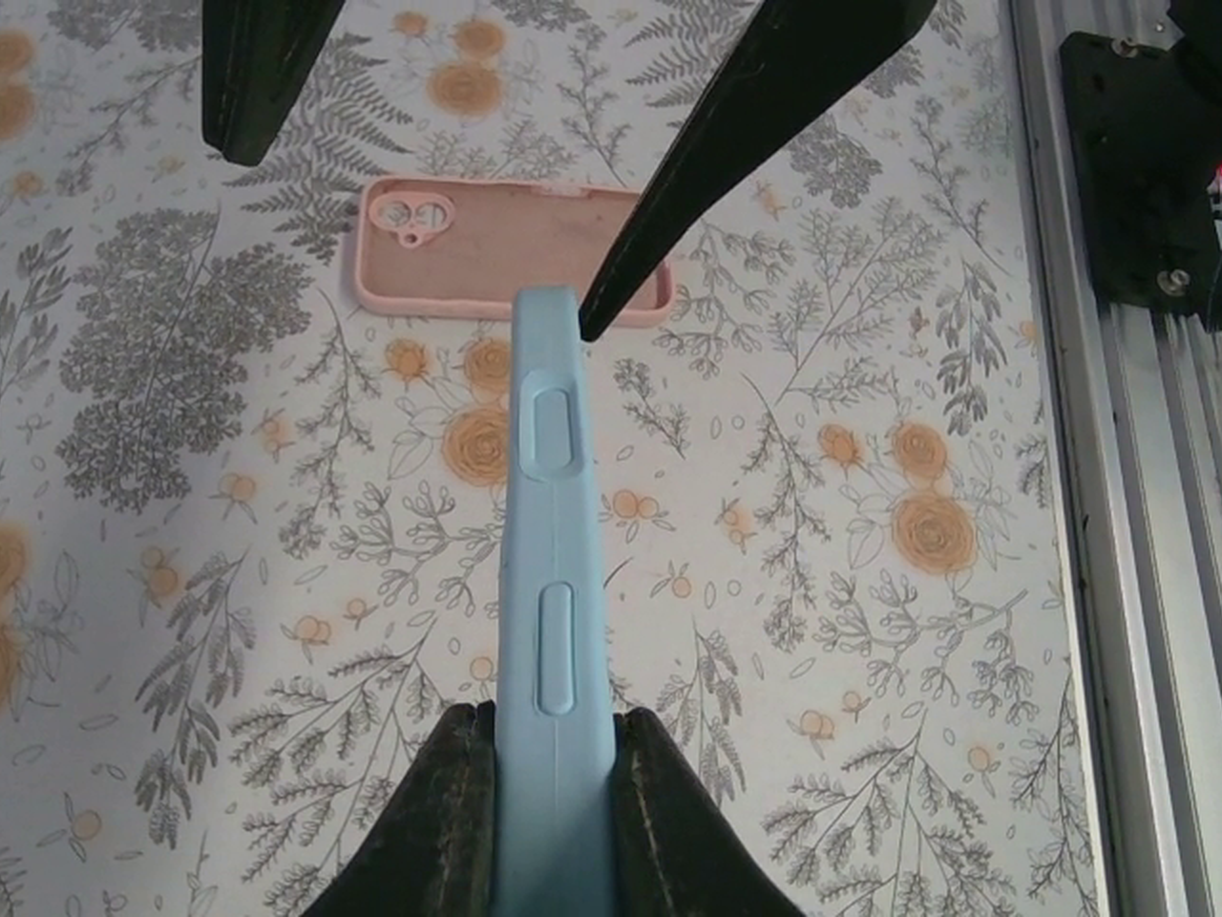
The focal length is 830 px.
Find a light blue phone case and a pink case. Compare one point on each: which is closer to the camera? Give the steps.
Light blue phone case: pixel (552, 721), depth ≈ 8.3 cm
Pink case: pixel (468, 239), depth ≈ 40.7 cm
Compare the depths: 8.3 < 40.7
Closer to the camera: light blue phone case
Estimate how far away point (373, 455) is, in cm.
35.7
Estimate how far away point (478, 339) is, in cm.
38.6
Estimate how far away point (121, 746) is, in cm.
29.9
